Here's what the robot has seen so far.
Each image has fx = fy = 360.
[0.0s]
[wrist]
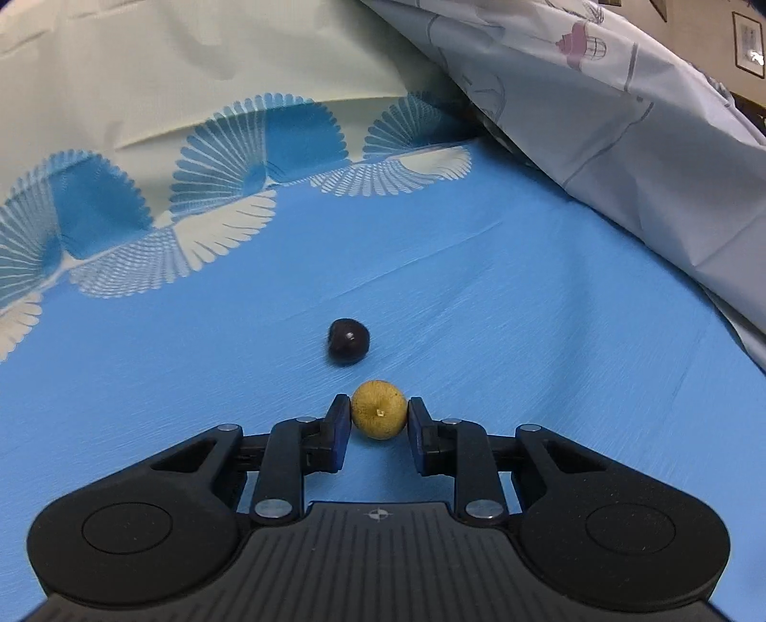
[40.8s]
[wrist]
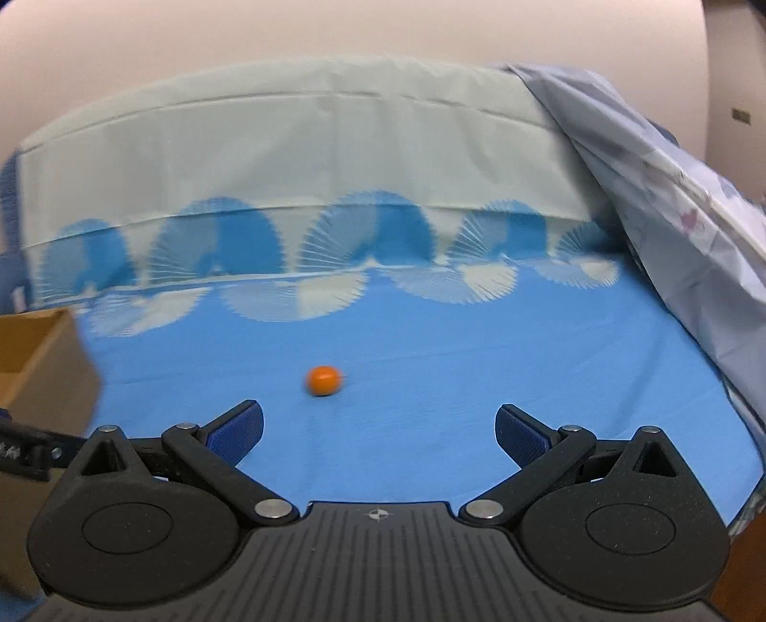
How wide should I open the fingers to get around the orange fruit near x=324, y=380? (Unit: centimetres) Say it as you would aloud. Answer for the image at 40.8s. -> four centimetres
